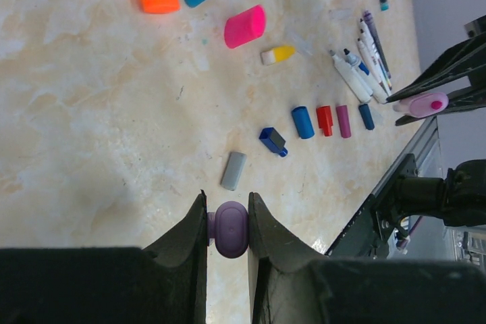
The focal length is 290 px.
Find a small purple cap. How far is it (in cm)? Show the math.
Pixel: (231, 231)
Endpoints: (228, 201), (230, 258)
Span in pixels = √((230 - 228)² + (258 - 201)²) = 57 px
Physical span ≈ 2.3 cm
Depth = focal length × physical span / span in pixels = 290 × 2.3 / 57 = 11.7 cm
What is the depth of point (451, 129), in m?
0.673
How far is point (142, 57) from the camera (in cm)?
18.7
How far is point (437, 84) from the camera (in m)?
0.228
